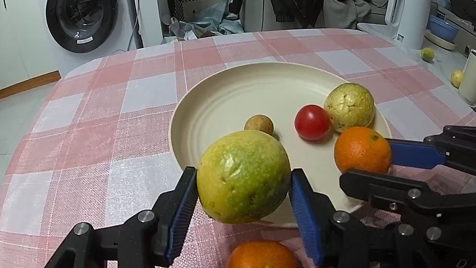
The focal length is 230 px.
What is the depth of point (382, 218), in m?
0.14
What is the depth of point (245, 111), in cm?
23.1
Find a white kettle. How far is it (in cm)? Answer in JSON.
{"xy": [408, 6], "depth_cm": 63.3}
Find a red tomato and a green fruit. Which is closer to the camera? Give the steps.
Red tomato: at (312, 119), depth: about 18.4 cm
Green fruit: at (244, 171), depth: about 9.1 cm
Depths: 9.1 < 18.4
Closer: green fruit
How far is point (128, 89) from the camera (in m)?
0.28
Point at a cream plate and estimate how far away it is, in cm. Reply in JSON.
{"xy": [217, 108], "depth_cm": 23.2}
